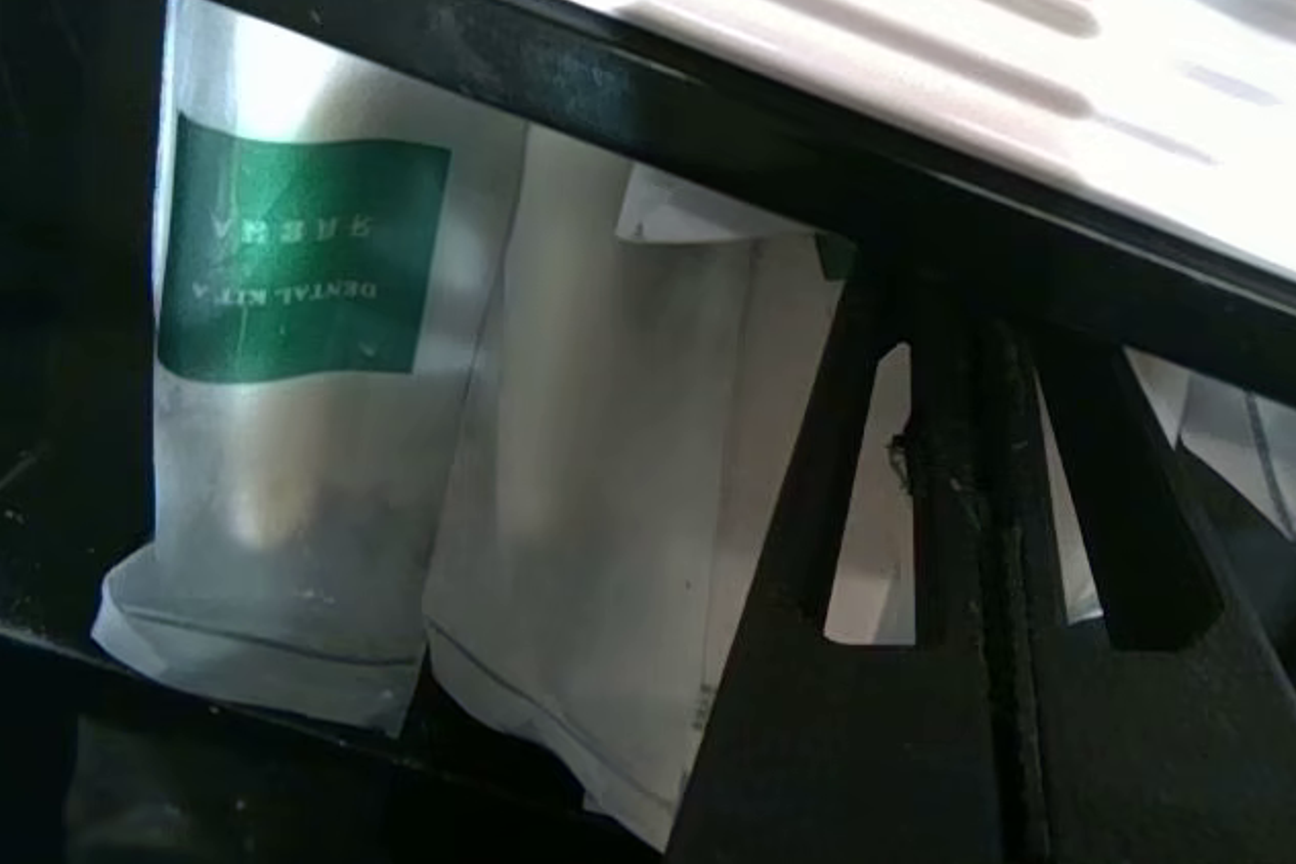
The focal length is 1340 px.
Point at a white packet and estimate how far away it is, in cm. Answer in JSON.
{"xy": [332, 168], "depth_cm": 13.3}
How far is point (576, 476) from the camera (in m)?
0.145
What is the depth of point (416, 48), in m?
0.086
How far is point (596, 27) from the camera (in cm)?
8.6
